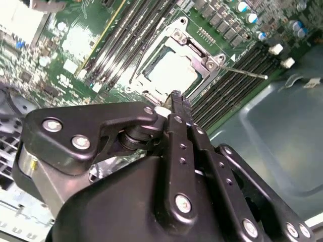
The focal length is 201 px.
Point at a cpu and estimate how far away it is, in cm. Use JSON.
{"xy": [173, 73], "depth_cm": 21.7}
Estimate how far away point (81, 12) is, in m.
0.20
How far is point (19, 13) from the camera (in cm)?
19.2
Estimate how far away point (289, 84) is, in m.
0.20
